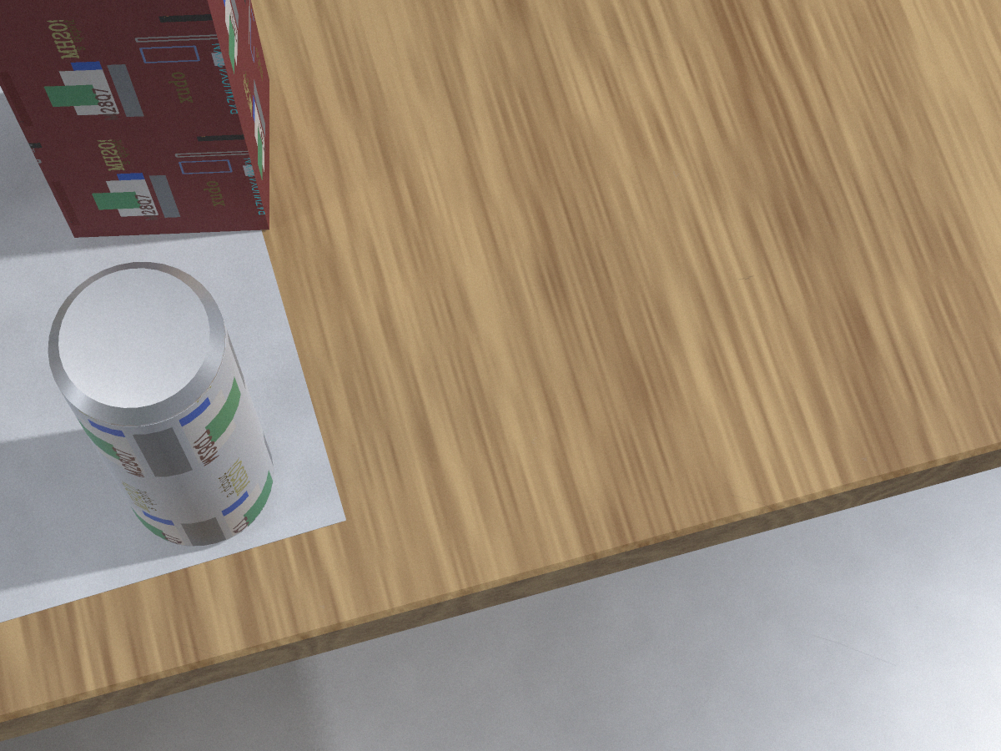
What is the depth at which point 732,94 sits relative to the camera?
0.758 m

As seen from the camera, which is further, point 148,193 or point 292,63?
point 292,63

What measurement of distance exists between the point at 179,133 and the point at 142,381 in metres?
0.126

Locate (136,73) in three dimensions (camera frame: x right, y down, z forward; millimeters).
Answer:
(-118, -97, 626)

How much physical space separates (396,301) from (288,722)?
0.761 metres

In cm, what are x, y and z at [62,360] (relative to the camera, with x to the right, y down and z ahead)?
(-13.0, -0.5, 57.4)

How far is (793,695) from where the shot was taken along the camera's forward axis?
142.9 cm

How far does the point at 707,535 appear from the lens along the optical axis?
704 millimetres

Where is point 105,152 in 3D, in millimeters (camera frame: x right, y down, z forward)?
(-137, -78, 674)

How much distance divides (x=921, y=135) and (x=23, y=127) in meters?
0.338

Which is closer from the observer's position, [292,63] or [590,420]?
[590,420]

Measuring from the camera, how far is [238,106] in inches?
25.77

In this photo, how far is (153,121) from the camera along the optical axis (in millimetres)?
656

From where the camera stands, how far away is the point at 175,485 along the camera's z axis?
0.624 meters

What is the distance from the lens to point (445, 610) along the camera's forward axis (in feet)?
2.293

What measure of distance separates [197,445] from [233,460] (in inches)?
1.32

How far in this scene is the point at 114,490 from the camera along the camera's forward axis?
0.700m

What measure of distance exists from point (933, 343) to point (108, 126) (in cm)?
30.9

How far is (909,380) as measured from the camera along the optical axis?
714 mm

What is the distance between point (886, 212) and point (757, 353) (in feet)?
0.255
